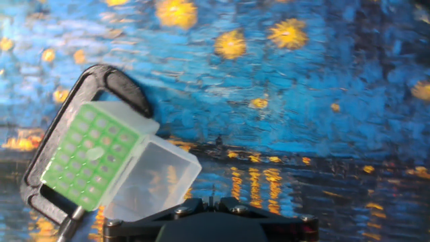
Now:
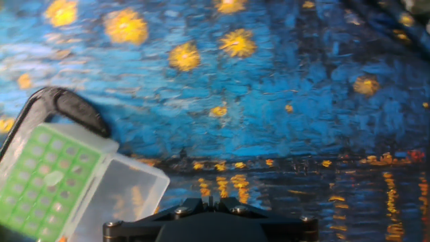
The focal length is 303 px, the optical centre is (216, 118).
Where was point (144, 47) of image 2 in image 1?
[192, 32]
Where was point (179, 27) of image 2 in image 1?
[228, 13]
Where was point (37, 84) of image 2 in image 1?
[91, 60]
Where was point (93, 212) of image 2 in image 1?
[131, 184]
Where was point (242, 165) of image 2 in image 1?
[277, 159]
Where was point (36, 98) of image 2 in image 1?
[88, 74]
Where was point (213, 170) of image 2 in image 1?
[247, 160]
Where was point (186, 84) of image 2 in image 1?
[229, 72]
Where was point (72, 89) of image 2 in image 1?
[121, 68]
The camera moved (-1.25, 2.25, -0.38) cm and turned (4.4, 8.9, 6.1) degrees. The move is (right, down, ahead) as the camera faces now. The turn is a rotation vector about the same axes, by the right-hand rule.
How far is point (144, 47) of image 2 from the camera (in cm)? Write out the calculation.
Same point in image 1: (192, 32)
Lens distortion: small
With the camera's turn undone = (192, 32) rotated by (-4.4, -8.9, -6.1) degrees = (137, 60)
Shift in y = 60 - 47 = 13 px
Pixels from centre = 60 - 118 = -58 px
Depth = (focal length · move down - pixels from centre · move ahead) / shift = (303 · 2.25 - (-58) · (-0.38)) / 13 = (681.75 - 22.04) / 13 = 659.71 / 13 = 50.7 cm
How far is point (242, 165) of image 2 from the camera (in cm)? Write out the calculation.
Same point in image 1: (277, 159)
Lens distortion: small
With the camera's turn undone = (277, 159) rotated by (-4.4, -8.9, -6.1) degrees = (235, 178)
Shift in y = 178 - 165 = 13 px
Pixels from centre = 178 - 118 = 60 px
Depth = (focal length · move down - pixels from centre · move ahead) / shift = (303 · 2.25 - 60 · (-0.38)) / 13 = (681.75 - (-22.8)) / 13 = 704.55 / 13 = 54.2 cm
